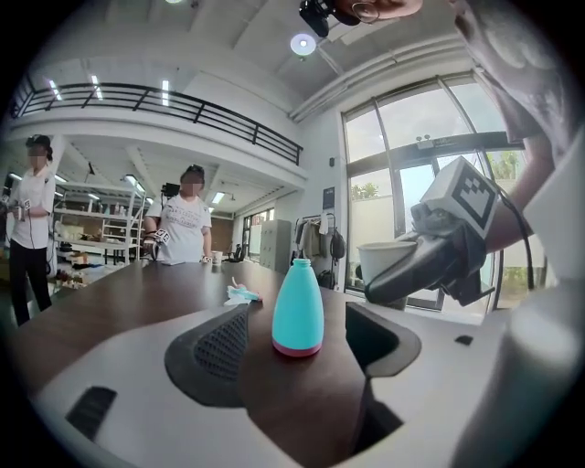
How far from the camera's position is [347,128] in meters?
2.766

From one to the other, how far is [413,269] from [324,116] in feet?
14.148

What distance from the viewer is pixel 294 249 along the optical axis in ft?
10.215

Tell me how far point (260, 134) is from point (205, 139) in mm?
1336

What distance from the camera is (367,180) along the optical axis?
246.1cm

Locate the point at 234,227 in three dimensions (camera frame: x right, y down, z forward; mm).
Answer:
(-2574, -342, 5660)

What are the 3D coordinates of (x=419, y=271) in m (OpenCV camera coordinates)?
(0.112, 0.033, 0.097)

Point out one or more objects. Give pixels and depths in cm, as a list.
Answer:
- teal bottle-shaped container (297, 310): 17.1 cm
- cup (389, 260): 12.5 cm

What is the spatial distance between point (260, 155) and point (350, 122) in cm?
240.0

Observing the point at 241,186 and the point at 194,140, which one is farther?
the point at 241,186

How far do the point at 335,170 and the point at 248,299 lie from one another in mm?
2928

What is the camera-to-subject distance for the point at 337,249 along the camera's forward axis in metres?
2.285

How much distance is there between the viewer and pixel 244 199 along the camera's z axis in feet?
15.730

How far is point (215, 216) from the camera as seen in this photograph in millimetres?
5405

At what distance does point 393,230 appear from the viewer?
208.4 centimetres

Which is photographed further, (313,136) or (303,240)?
(313,136)

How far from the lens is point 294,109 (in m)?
3.172
